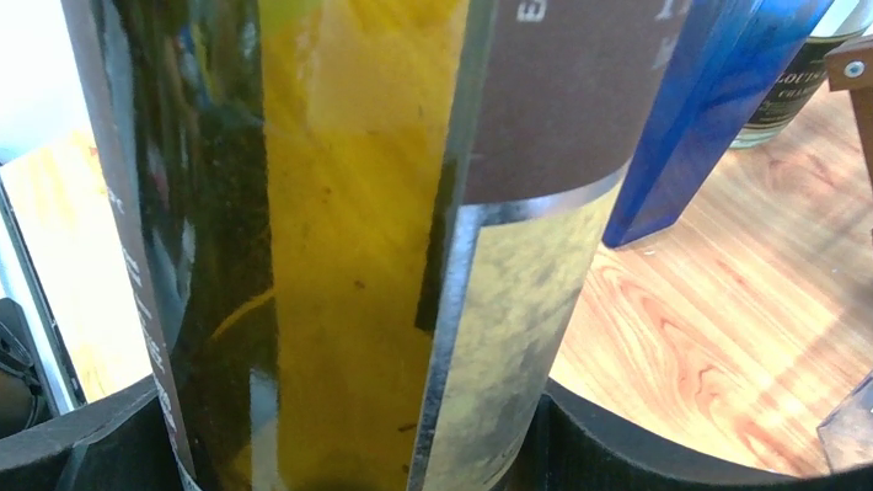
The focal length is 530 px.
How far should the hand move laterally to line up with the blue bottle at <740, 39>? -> That's 17.8cm right.
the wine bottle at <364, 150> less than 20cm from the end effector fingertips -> yes
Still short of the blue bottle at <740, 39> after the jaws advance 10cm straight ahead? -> yes
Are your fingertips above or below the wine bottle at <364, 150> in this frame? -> In the frame, the fingertips are below the wine bottle at <364, 150>.
